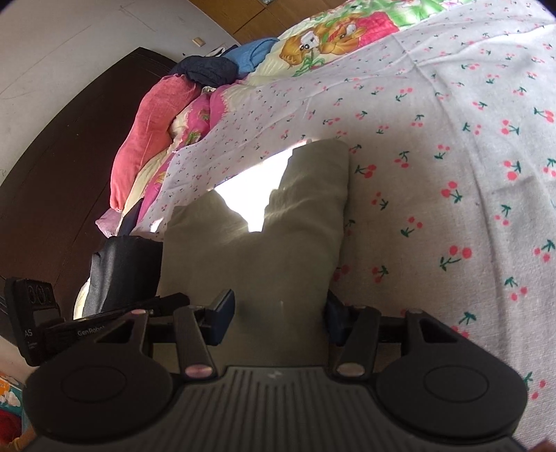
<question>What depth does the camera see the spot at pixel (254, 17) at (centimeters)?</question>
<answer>Close to 161.8 centimeters.</answer>
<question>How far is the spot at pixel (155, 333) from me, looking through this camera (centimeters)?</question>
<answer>8.4 centimeters or so.</answer>
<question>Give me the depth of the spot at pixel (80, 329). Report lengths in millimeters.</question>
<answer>Somewhere near 157 millimeters.</answer>
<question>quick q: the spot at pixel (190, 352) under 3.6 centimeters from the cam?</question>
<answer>No.</answer>
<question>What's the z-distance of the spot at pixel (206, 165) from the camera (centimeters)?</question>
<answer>Somewhere near 46.0 centimeters.</answer>
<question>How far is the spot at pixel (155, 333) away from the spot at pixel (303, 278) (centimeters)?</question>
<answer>Close to 7.3 centimeters.</answer>
